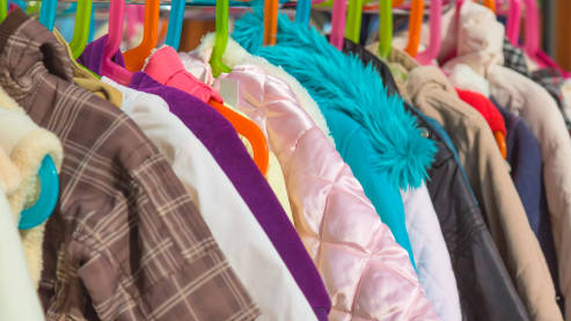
measured depth of the beige winter jacket seen at [562, 194] (feet)	5.9
the quilted sleeve seen at [354, 260]-the blue plastic hanger seen at [44, 196] closer to camera	blue plastic hanger
lens-to-black jacket seen at [478, 278] distance (feet)	5.5
depth of the orange plastic hanger seen at [247, 133] (feet)	4.9
